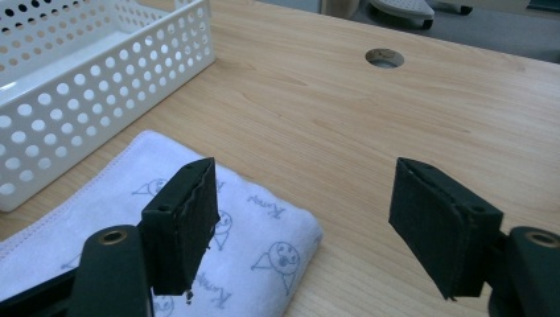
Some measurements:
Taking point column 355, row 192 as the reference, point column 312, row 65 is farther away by 12.9cm.
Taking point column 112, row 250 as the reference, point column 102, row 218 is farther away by 13.3cm.
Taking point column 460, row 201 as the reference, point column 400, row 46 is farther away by 32.3cm.
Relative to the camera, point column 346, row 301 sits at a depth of 18.2cm.
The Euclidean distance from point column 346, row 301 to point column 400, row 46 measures 34.5cm.
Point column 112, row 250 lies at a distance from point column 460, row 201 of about 8.0cm.
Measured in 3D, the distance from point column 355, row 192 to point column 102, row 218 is 18.8cm.
